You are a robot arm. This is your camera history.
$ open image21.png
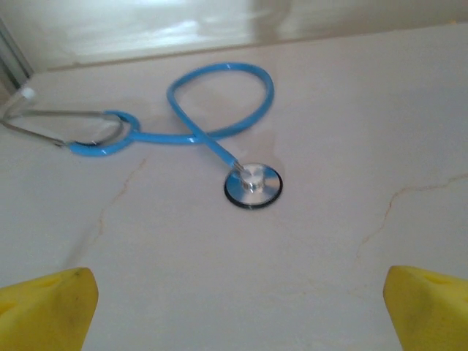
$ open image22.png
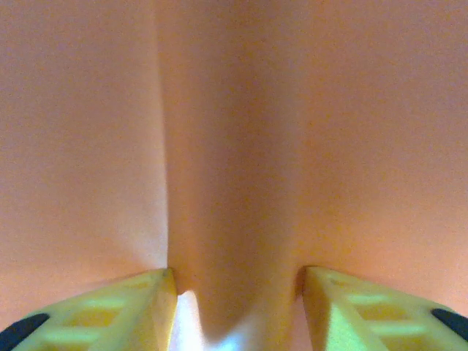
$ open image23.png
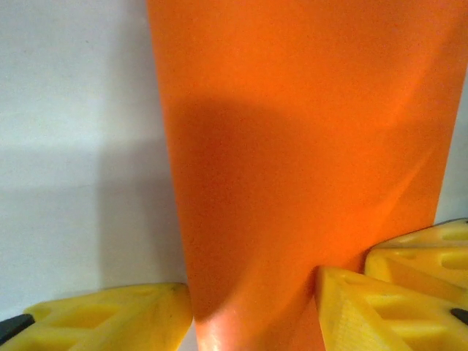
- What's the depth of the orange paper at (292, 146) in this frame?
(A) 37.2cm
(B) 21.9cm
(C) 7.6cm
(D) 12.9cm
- C
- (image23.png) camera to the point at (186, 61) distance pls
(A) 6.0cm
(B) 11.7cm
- A
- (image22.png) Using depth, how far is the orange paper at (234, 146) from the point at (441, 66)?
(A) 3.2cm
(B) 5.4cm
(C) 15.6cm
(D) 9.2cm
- B
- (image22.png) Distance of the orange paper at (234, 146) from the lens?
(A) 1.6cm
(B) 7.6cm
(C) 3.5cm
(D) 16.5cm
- B
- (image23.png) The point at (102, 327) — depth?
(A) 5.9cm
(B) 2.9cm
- A
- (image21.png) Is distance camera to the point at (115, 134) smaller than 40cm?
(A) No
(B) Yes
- B
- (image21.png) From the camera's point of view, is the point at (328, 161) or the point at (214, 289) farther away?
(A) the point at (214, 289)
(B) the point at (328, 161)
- B
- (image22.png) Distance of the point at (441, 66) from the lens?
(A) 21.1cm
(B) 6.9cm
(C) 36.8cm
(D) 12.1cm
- B
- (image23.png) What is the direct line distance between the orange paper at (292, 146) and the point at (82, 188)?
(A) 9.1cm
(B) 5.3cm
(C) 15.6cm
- B
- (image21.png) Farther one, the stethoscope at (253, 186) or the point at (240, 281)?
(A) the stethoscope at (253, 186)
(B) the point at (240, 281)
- A
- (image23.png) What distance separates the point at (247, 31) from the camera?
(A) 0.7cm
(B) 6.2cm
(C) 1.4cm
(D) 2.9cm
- B
